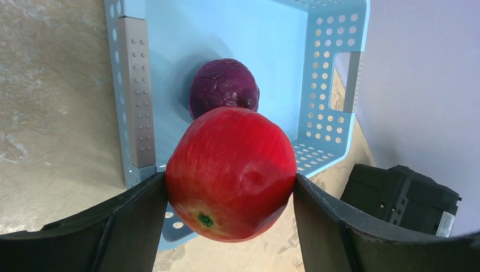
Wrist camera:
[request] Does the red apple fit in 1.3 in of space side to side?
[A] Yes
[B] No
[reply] B
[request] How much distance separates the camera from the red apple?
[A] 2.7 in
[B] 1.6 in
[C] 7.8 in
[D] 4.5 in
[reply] D
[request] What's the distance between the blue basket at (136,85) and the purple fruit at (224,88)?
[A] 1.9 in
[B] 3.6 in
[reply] B
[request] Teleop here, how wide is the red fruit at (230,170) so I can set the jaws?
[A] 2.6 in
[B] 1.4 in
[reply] A
